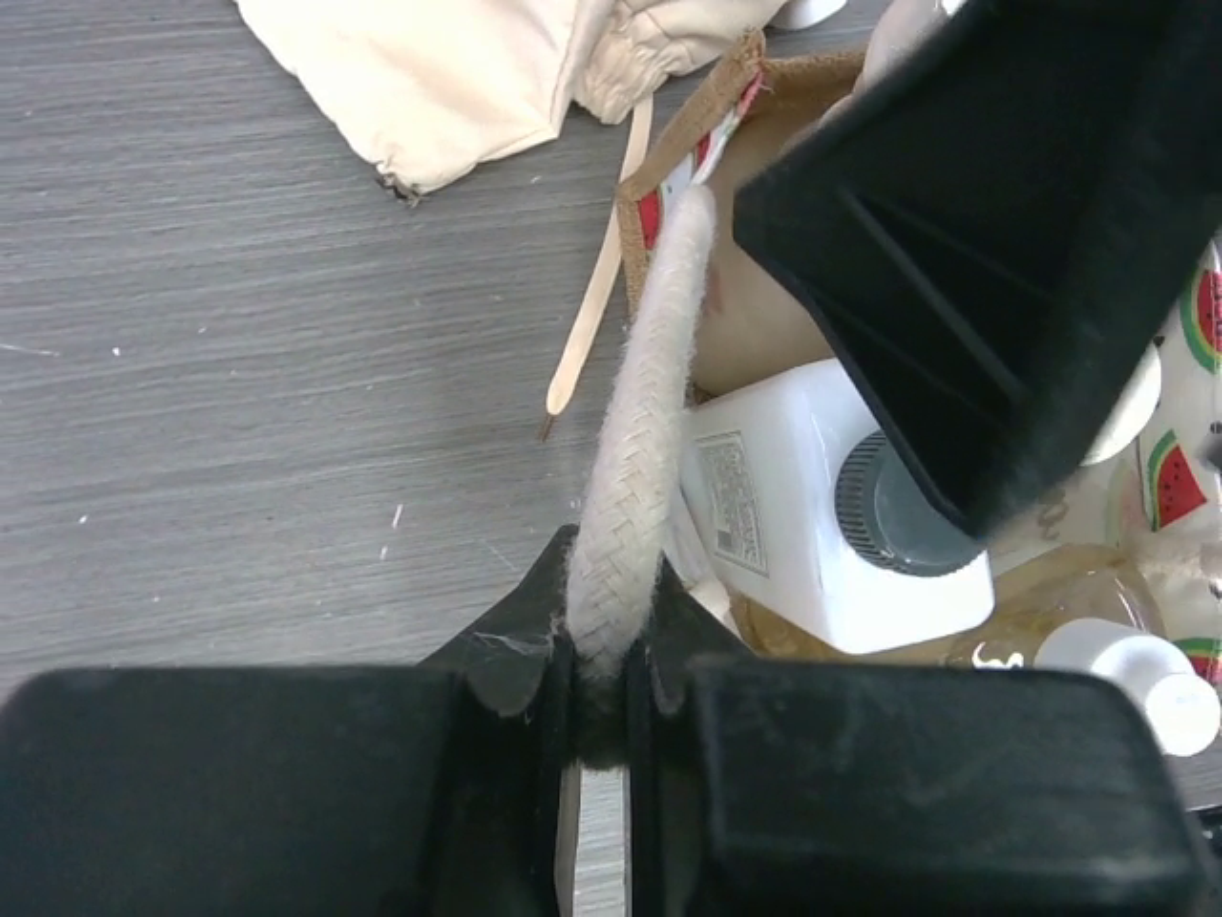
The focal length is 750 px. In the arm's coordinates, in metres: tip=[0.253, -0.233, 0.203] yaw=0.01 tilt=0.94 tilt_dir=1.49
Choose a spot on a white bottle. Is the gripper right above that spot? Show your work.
White bottle: pixel (812, 516)
Going straight down, the gripper lands at: (599, 547)
Gap right in the picture ~ 0.053 m
Gap up in the picture ~ 0.005 m
Picture right, in the arm's axes = (cos(yaw), sin(yaw)) = (cos(0.01), sin(0.01)) = (1.000, 0.010)
Picture up, in the arm's axes = (-sin(yaw), cos(yaw)) = (-0.010, 1.000)
Move = gap right * picture right + gap up * picture up = 0.053 * (1.000, 0.010) + 0.005 * (-0.010, 1.000) = (0.053, 0.006) m
Target = tip + move = (0.253, -0.233) + (0.053, 0.006) = (0.306, -0.227) m
Length of the move = sqrt(0.053**2 + 0.006**2) = 0.053 m
Lined up (within 0.02 m)? 0.053 >= 0.02, so no
